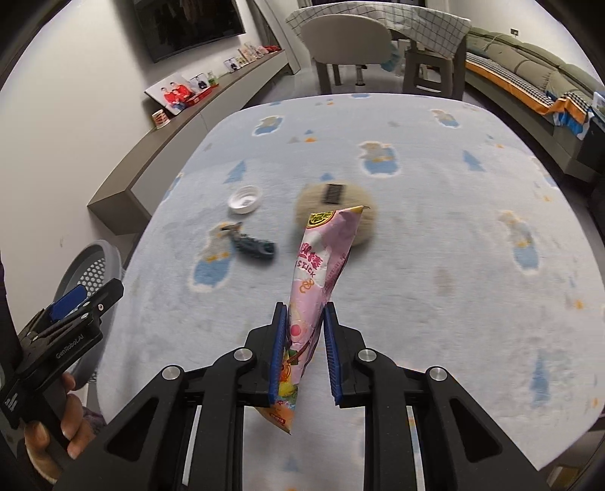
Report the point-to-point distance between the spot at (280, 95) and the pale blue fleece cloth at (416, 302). 224.3 cm
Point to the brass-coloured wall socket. I'd need a view that shows the brass-coloured wall socket, and this one doesn't.
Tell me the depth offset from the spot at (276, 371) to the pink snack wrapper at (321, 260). 4.8 cm
